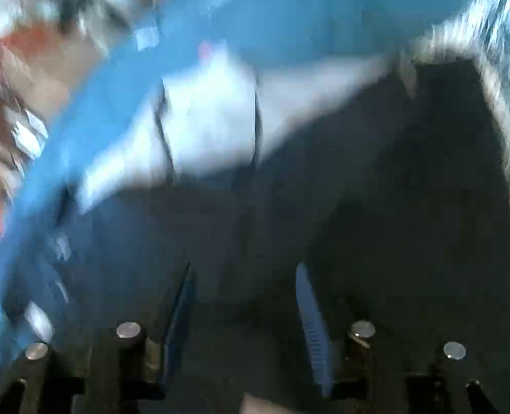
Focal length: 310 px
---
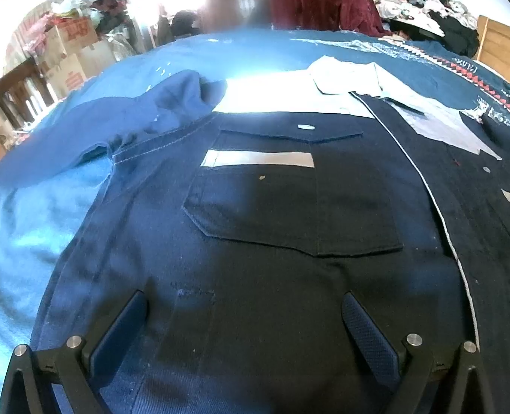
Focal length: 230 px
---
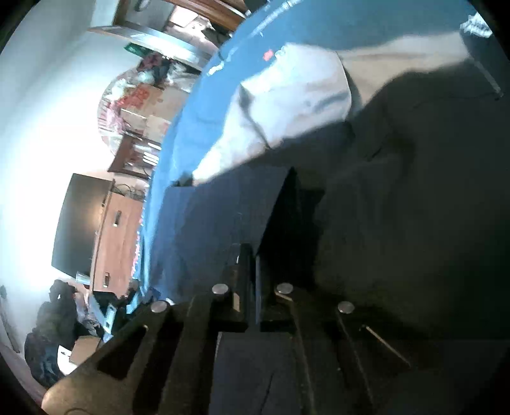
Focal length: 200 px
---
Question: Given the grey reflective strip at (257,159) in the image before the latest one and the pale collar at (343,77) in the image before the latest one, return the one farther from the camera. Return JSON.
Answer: {"estimate": "pale collar"}

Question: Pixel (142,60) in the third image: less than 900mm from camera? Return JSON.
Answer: {"estimate": false}

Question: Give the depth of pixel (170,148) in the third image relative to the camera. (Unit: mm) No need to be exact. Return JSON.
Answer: {"estimate_mm": 651}

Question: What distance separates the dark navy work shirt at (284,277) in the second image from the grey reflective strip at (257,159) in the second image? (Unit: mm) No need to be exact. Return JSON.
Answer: {"estimate_mm": 98}

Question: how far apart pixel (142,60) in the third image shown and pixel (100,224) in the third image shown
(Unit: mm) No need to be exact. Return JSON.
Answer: {"estimate_mm": 1925}

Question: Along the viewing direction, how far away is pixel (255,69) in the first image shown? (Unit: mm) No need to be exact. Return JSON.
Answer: {"estimate_mm": 324}

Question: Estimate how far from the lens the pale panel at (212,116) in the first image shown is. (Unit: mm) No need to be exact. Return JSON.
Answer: {"estimate_mm": 319}

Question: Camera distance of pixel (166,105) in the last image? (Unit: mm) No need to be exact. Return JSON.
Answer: {"estimate_mm": 1476}

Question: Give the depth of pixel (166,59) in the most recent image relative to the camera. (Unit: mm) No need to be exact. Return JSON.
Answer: {"estimate_mm": 1631}

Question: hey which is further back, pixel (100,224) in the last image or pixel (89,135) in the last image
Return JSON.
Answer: {"estimate": "pixel (89,135) in the last image"}

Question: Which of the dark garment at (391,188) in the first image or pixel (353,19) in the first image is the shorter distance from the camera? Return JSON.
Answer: {"estimate": "dark garment at (391,188) in the first image"}

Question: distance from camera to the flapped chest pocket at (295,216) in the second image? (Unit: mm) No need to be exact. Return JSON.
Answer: {"estimate_mm": 138}

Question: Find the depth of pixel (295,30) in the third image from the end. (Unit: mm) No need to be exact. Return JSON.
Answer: {"estimate_mm": 324}

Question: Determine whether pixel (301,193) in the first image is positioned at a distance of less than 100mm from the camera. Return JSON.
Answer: {"estimate": false}

